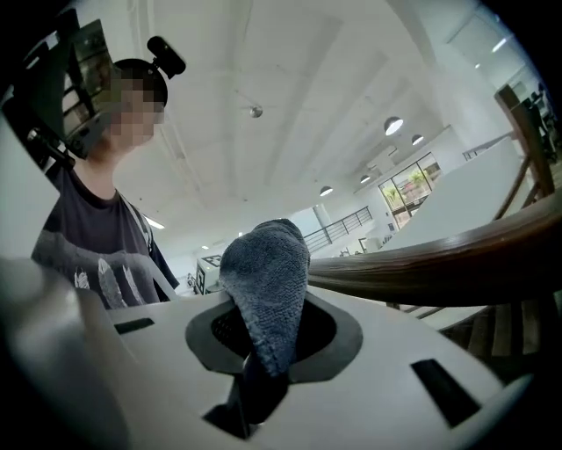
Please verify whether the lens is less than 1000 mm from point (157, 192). No
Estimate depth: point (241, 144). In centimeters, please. 282.2 cm
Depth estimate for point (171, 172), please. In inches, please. 98.0 in
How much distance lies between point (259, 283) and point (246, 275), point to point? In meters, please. 0.011 m
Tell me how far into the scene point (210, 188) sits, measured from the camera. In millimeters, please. 3726 mm
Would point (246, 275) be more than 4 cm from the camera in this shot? Yes
